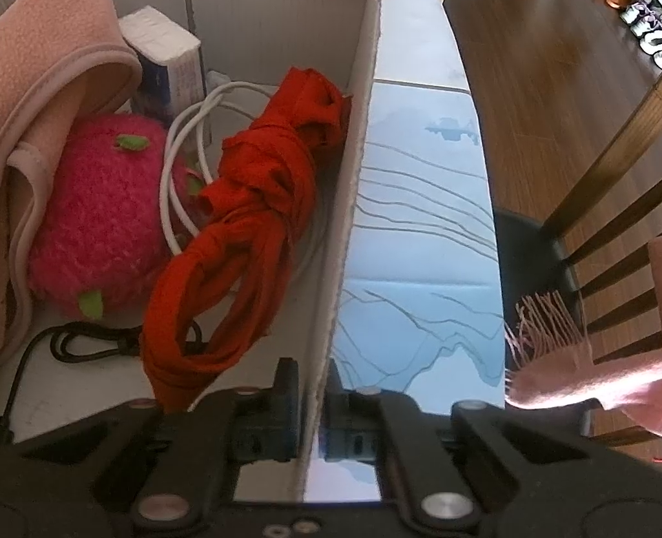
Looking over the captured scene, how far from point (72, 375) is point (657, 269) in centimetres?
53.0

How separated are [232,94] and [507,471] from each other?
271mm

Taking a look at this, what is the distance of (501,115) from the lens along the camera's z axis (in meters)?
1.31

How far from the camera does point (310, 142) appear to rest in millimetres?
210

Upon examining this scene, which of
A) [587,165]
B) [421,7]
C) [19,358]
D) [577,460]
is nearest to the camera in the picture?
[577,460]

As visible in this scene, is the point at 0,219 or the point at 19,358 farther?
the point at 19,358

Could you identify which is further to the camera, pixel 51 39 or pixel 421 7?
pixel 421 7

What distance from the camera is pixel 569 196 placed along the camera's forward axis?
60.0 cm

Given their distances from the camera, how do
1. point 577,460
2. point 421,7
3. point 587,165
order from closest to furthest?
point 577,460 < point 421,7 < point 587,165

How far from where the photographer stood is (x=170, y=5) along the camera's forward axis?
233 millimetres

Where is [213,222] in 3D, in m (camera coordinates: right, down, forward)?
(-0.044, -0.017, 0.177)

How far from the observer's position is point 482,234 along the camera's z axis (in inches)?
10.14

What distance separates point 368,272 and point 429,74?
0.526ft

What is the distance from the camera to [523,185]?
120.3 cm

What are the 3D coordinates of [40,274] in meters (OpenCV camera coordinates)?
(-0.117, 0.003, 0.168)

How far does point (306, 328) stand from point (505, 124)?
127.4cm

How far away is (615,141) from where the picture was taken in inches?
19.37

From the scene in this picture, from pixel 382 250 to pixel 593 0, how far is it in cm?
226.2

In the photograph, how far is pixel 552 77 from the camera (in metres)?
1.42

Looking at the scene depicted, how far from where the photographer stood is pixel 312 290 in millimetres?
226

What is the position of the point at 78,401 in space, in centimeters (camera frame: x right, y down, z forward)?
(-11.6, 6.2, 19.5)

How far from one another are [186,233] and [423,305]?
120 mm
